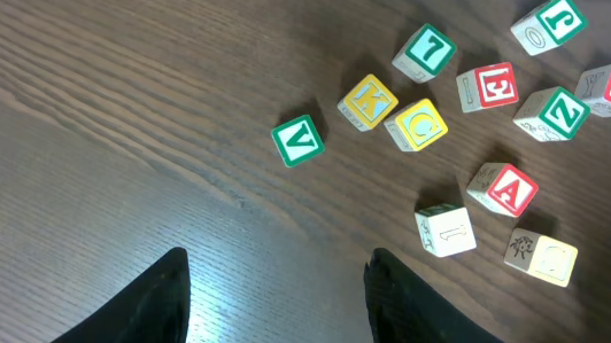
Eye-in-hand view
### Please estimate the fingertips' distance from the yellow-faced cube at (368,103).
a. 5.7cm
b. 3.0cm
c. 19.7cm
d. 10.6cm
c

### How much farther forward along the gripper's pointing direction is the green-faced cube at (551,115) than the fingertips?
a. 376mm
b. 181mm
b

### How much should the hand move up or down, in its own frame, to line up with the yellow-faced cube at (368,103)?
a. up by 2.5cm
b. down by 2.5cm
b

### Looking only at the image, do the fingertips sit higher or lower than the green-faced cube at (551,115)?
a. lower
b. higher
a

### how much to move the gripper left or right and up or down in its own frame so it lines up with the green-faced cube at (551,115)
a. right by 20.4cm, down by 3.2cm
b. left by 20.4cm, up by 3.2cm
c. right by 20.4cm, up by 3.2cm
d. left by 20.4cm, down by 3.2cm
a

